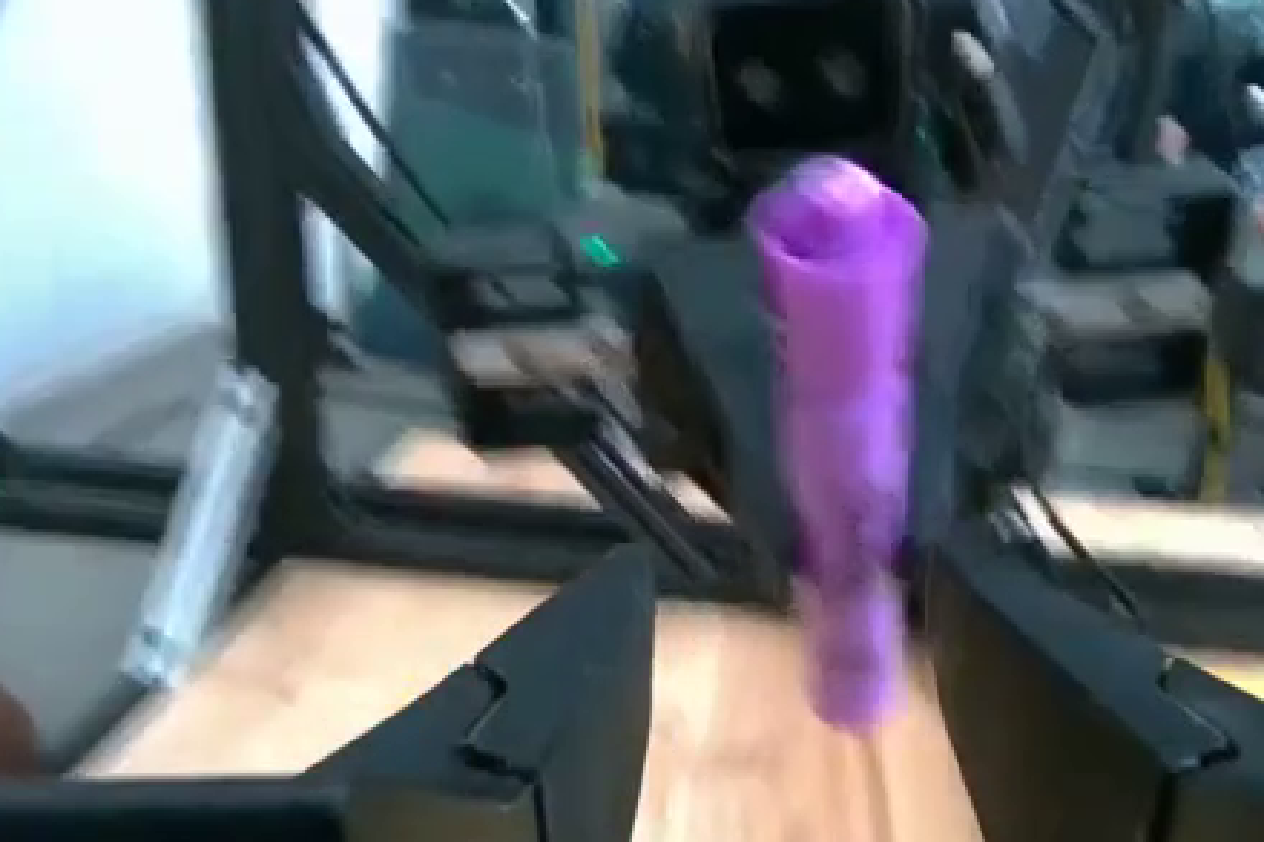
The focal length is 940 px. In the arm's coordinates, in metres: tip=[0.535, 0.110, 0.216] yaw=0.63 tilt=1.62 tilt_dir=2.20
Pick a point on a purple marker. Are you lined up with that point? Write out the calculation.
Purple marker: at (840, 432)
Spot straight below the gripper: below the image
Offset right in the image ≈ 0.005 m
Offset up in the image ≈ 0.024 m
Image right, in the arm's axes = (cos(yaw), sin(yaw)) = (cos(0.63), sin(0.63)) = (0.808, 0.589)
Image up, in the arm's axes = (-sin(yaw), cos(yaw)) = (-0.589, 0.808)
Move = offset right · image right + offset up · image up = 0.005 · (0.808, 0.589) + 0.024 · (-0.589, 0.808) = (-0.010, 0.022) m
Target = tip + move = (0.535, 0.110) + (-0.010, 0.022) = (0.525, 0.132) m
Length of the move = √((-0.010)² + 0.022²) = 0.024 m
Lined up (within 0.02 m)? 0.024 ≥ 0.02, so no
